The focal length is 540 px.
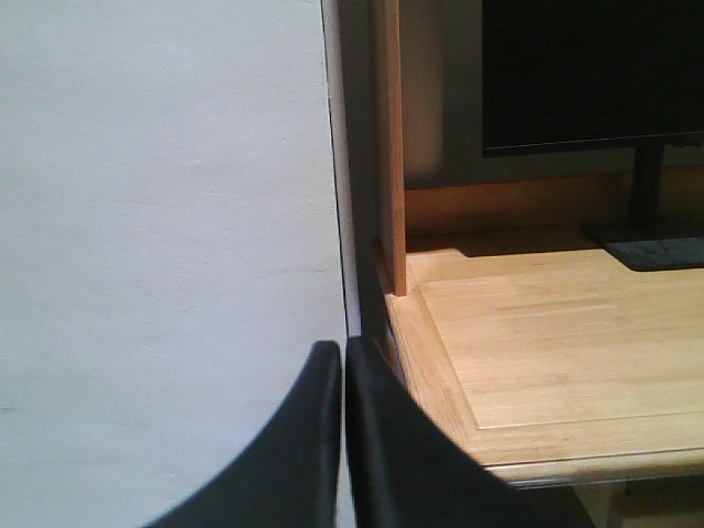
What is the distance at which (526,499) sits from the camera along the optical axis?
0.064m

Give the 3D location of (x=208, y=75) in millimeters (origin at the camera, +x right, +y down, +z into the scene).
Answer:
(-149, -187, 621)

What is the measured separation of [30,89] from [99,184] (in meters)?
0.125

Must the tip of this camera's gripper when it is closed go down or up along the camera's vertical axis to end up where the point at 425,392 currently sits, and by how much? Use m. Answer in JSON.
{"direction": "down", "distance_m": 0.105}

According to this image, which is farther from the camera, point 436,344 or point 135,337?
point 135,337

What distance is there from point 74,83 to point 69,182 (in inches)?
4.60

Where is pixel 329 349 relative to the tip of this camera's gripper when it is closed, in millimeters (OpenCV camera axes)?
(-3, -7, -6)

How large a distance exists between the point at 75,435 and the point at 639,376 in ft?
2.351

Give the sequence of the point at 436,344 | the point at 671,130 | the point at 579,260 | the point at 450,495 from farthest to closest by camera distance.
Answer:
the point at 579,260, the point at 671,130, the point at 436,344, the point at 450,495

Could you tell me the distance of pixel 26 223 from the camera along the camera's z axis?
2.218 feet

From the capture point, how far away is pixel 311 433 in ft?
0.264

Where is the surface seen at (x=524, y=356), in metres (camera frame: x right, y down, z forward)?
(0.178, 0.112, 0.532)

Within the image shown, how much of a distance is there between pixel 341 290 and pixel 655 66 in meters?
0.467

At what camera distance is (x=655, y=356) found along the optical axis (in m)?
0.517

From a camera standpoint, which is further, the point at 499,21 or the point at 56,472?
the point at 56,472

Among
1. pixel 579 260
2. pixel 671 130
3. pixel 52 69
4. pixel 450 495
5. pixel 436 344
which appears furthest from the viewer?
pixel 579 260

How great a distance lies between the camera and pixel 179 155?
652 mm

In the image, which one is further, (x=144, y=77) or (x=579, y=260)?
(x=579, y=260)

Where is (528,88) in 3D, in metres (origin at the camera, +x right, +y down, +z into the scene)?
(0.229, -0.186, 0.671)

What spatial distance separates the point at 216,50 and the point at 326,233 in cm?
24.7

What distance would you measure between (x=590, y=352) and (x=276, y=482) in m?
0.530

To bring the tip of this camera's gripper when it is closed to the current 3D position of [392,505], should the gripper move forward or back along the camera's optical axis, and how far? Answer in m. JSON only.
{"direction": "back", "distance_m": 0.058}

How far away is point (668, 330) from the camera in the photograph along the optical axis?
1.831 ft

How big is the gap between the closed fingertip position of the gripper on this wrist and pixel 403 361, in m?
0.445

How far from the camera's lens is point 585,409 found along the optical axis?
45.4cm

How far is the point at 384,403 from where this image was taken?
8.9cm

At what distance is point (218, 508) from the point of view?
0.201 feet
